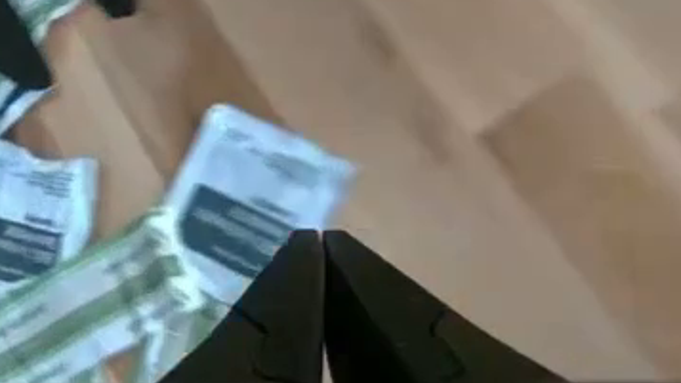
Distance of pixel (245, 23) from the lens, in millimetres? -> 208 mm
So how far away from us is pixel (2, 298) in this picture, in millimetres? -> 195 mm
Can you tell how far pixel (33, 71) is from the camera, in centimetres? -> 13.4 cm
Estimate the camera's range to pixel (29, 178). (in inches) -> 8.0 in
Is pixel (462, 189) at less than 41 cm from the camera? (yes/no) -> Yes
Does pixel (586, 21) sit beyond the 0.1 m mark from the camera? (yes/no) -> Yes
